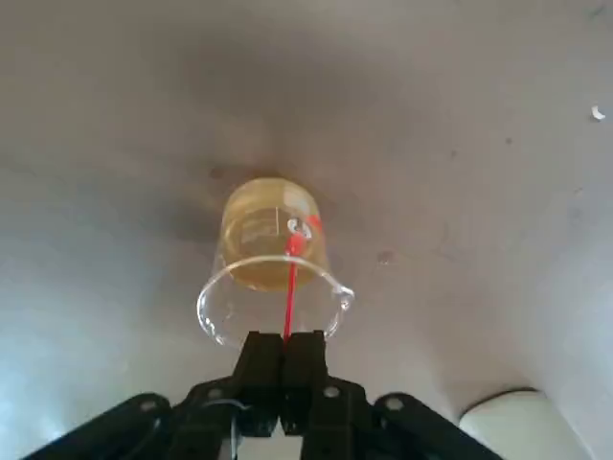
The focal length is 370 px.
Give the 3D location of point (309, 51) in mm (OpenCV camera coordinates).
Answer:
(0, -106, 213)

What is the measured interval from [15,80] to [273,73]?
0.485 ft

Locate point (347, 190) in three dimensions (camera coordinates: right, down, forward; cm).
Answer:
(2.7, -3.1, 26.7)

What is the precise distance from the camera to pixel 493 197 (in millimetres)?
279

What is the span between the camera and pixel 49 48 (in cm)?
20.3

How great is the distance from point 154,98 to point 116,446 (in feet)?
0.644

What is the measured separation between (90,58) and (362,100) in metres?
0.160

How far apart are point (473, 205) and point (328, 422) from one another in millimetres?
237

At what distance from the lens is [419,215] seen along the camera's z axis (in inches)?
11.17

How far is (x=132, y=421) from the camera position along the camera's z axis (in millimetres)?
89

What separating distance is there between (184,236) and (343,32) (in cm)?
17.8

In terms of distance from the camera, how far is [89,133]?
0.232 meters

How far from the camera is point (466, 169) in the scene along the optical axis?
26.3cm

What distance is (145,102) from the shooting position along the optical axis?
223 millimetres

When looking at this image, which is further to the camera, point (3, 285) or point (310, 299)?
point (3, 285)

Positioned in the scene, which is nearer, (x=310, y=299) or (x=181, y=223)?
(x=310, y=299)

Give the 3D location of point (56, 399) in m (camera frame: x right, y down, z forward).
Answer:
(-0.270, 0.176, 0.391)

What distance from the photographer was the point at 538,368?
413mm

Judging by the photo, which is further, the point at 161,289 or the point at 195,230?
the point at 161,289

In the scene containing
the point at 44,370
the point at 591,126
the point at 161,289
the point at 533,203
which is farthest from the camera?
the point at 44,370

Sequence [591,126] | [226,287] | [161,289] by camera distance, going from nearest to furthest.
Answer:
[226,287] < [591,126] < [161,289]

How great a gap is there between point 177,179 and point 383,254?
16.8 cm

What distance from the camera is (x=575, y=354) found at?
1.317 ft
